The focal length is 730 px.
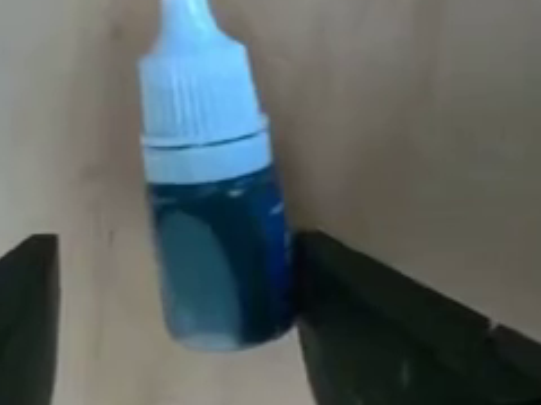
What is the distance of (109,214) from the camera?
113 millimetres

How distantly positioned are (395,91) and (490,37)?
0.50 inches

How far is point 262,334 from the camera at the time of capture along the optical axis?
0.100m

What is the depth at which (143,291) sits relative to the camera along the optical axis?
116mm

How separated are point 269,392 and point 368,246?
2.9 cm

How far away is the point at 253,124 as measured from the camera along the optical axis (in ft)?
0.307

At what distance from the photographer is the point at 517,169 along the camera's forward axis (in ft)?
0.325

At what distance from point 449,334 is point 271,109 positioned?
0.124ft

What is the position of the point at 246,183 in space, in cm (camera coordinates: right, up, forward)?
(-0.3, 0.2, 9.3)

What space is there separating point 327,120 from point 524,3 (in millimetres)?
27

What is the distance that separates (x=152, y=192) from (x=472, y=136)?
0.041 metres

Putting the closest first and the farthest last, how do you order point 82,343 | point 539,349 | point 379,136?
point 539,349 < point 379,136 < point 82,343

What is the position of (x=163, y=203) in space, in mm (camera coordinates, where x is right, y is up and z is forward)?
(-14, 0, 93)

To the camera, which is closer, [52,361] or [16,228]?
[52,361]

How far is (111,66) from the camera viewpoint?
0.105 m

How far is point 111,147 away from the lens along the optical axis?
4.28 inches

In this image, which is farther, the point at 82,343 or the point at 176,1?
the point at 82,343

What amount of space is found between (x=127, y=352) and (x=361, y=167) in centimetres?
4.9

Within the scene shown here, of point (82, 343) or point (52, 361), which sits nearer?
point (52, 361)

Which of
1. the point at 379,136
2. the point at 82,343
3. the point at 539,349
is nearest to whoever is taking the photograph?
the point at 539,349

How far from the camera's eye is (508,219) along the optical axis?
0.101 m

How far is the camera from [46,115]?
109mm

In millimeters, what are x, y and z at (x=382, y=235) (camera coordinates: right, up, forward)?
(14, -4, 105)
